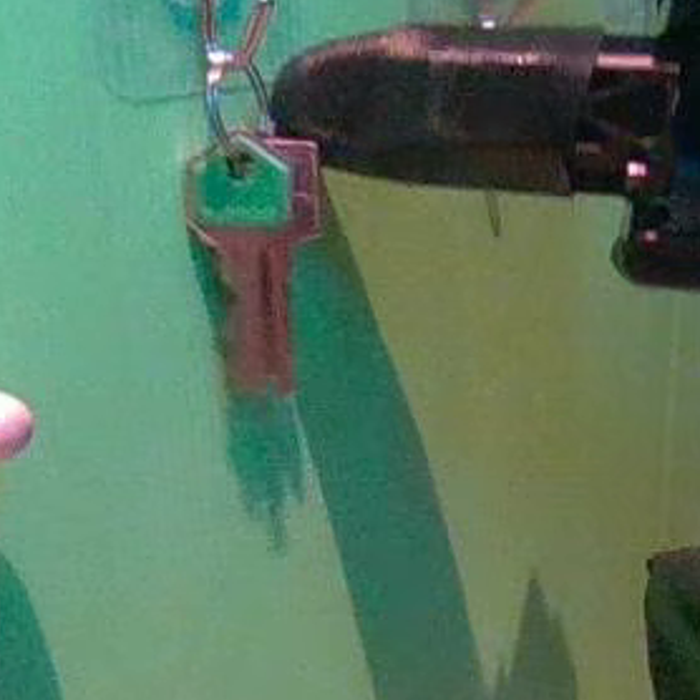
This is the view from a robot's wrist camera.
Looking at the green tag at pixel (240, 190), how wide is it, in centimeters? 2.1
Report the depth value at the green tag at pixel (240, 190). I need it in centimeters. 19.4
